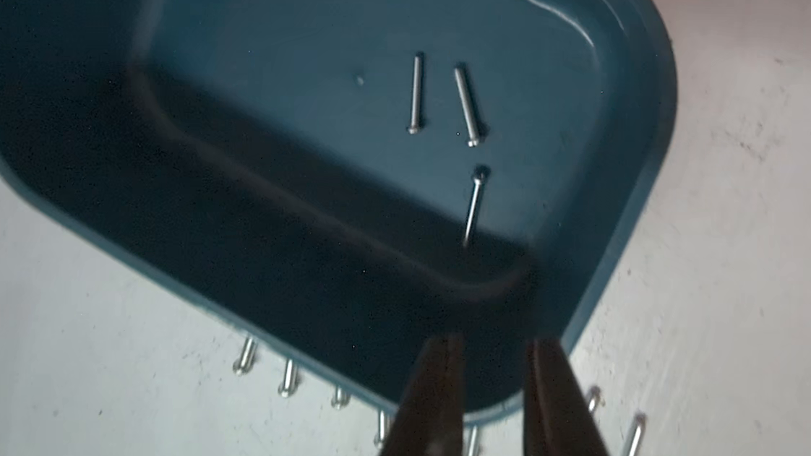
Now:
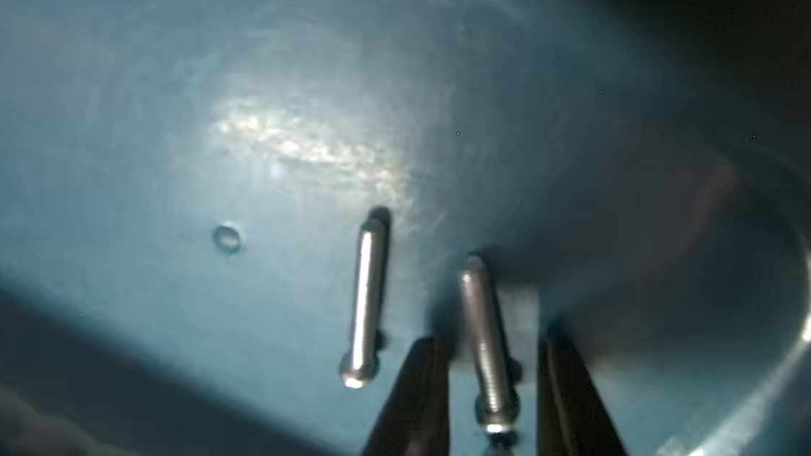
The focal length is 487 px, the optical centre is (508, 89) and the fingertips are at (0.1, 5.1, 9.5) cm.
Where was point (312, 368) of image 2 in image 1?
[394, 142]
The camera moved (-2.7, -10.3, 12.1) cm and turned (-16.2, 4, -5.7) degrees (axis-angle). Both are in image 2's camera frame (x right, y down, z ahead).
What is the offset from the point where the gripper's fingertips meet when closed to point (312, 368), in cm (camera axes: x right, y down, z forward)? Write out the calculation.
In image 1: (394, 142)
Lens distortion: small
Without the rotation = (394, 142) rotated by (16.2, -4, 5.7) degrees = (358, -11)
Disparity in y = -11 - 368 = -379 px
Pixels from centre = -11 - 89 = -100 px
Depth = (focal length * move down - pixels from centre * move ahead) / disparity = (487 * (-10.3) - (-100) * 12.1) / (-379) = (-5016.1 - (-1210)) / (-379) = -3806.1 / (-379) = 10.0 cm
Right of the camera ~ -4.1 cm
Down from the camera ~ 5.3 cm
From the fingertips = (right, down, depth) - fingertips = (-4.1, 5.3, 10.0) - (0.1, 5.1, 9.5) = (-4.2, 0.2, 0.5) cm
Between the fingers? maybe
